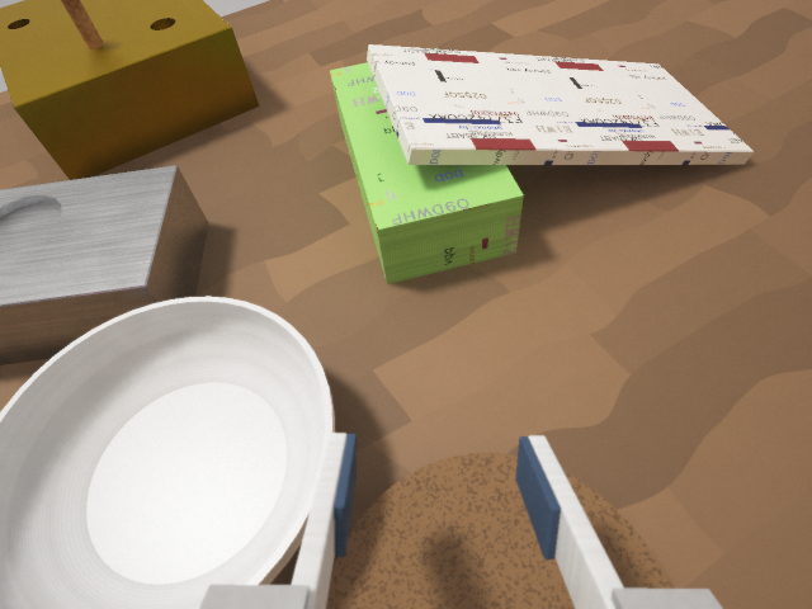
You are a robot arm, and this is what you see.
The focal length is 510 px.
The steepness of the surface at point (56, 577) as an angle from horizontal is 38 deg.
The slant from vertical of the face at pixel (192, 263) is 0 deg.
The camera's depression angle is 53 deg.
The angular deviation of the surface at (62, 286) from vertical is 90 deg.
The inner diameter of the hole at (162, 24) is 0.013 m.
